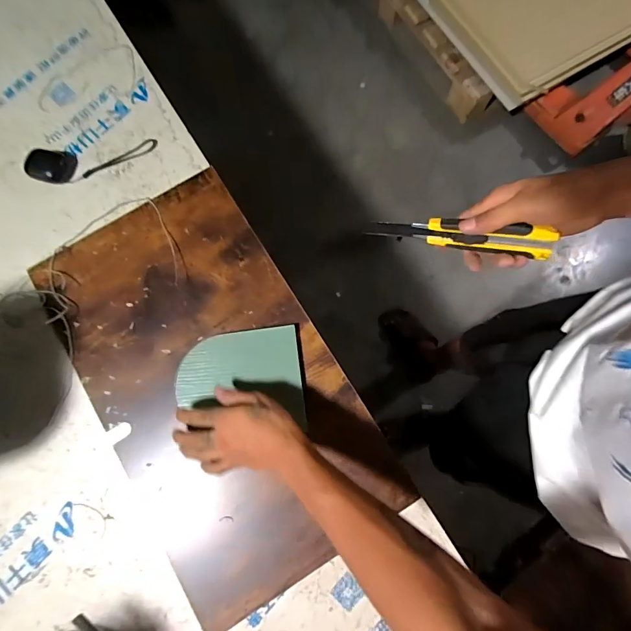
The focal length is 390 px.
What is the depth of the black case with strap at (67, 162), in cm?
61.4
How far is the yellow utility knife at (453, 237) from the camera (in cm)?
41.6
